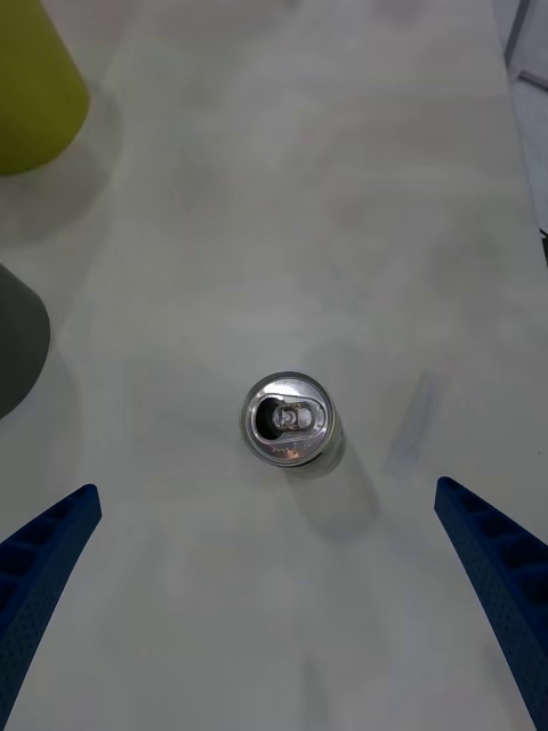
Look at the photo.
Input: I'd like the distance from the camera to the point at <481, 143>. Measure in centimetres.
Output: 38.3
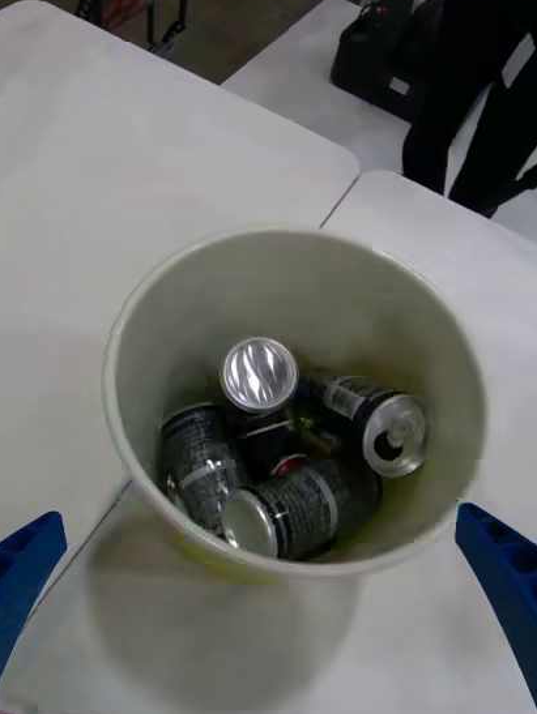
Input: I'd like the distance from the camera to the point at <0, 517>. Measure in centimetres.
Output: 41.6
